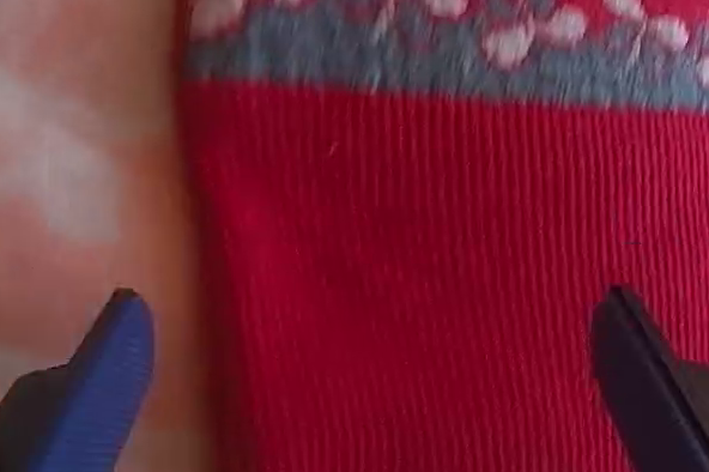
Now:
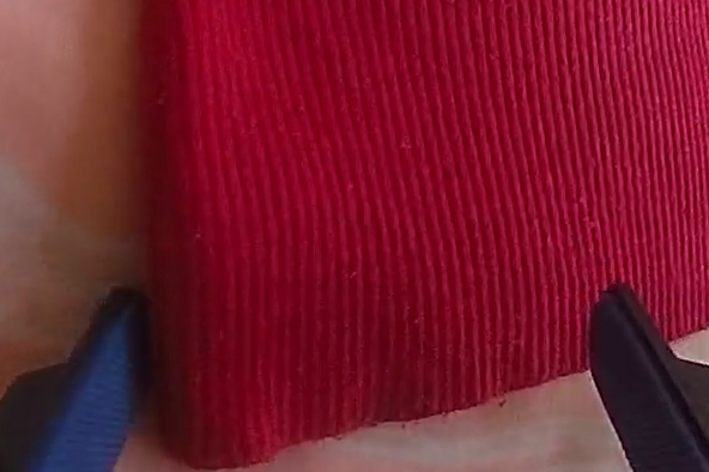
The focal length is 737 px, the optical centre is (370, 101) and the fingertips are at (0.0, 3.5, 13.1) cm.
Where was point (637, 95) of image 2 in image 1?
[644, 268]
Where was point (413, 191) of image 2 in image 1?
[432, 381]
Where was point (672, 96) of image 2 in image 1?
[679, 262]
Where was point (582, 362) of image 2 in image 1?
out of view
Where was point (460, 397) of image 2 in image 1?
out of view
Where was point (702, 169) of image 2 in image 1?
[706, 323]
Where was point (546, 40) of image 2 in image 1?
[558, 234]
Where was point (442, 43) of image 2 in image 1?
[460, 252]
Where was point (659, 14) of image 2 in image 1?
[671, 188]
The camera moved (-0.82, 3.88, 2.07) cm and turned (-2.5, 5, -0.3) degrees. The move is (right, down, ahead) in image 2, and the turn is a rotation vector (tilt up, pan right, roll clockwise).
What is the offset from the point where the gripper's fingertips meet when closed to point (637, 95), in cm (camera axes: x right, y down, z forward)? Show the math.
Match in image 1: (644, 268)
Lens distortion: too large to triangulate
Depth: about 17.2 cm
Right of the camera: about 6.5 cm
Down from the camera: about -0.2 cm
From the fingertips = (right, down, depth) - fingertips = (6.5, -0.2, 17.2) - (0.0, 3.5, 13.1) = (6.5, -3.7, 4.1) cm
Between the fingers? no
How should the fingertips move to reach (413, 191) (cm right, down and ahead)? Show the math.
Match in image 1: (432, 381)
Lens distortion: too large to triangulate
Depth: about 13.5 cm
Right of the camera = (x - centre x) * depth / focal length = (413 - 370) * 13.5 / 737 = 0.8 cm
Down from the camera = (y - centre y) * depth / focal length = (191 - 101) * 13.5 / 737 = 1.6 cm
From the fingertips = (right, down, depth) - fingertips = (0.8, 1.6, 13.5) - (0.0, 3.5, 13.1) = (0.8, -1.9, 0.4) cm
Between the fingers? maybe
